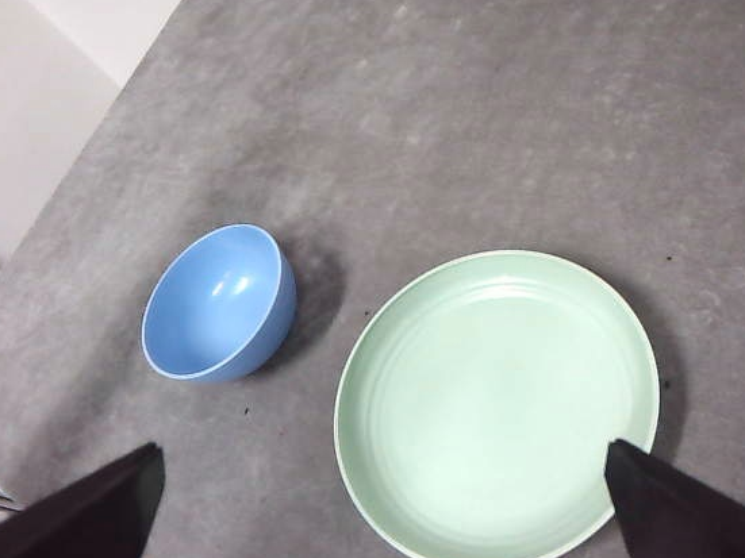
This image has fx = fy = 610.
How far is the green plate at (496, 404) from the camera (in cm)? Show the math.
Real size ≈ 19.7 cm
Opposite edges: (409, 555), (580, 266)
Size in the image = sqrt((580 - 409)^2 + (555 - 266)^2) = 336 px
Depth = focal length * real size / size in the image = 610 * 19.7 / 336 = 35.8 cm
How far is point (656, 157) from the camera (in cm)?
40.9
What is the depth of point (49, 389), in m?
0.60
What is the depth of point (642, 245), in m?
0.39
